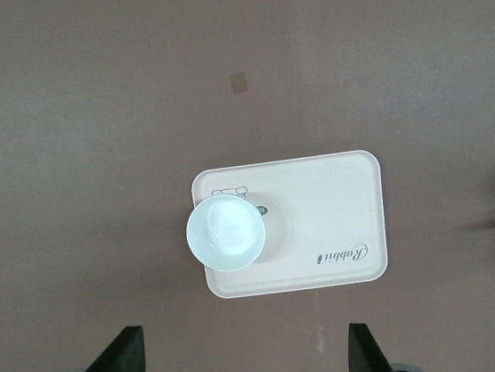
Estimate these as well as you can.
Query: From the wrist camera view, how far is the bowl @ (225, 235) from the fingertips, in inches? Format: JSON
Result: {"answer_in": 15.9}
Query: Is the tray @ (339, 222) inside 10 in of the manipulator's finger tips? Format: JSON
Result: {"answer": false}
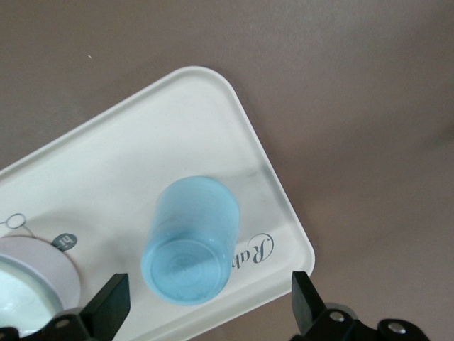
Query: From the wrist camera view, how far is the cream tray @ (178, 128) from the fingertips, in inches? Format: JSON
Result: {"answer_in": 4.8}
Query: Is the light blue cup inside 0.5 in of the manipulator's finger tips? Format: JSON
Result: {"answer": false}
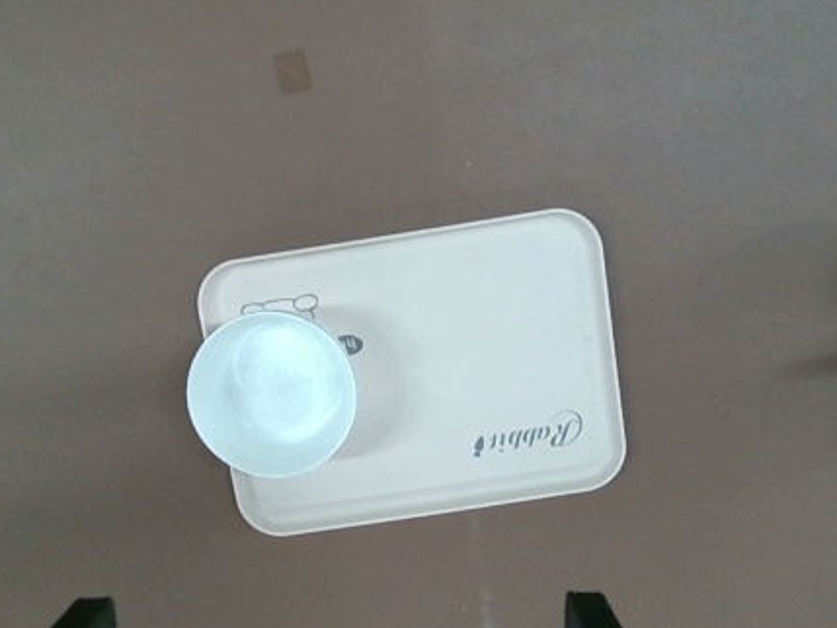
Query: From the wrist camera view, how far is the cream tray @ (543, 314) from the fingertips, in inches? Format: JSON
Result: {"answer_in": 17.1}
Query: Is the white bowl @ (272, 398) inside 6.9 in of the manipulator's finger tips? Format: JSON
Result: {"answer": false}
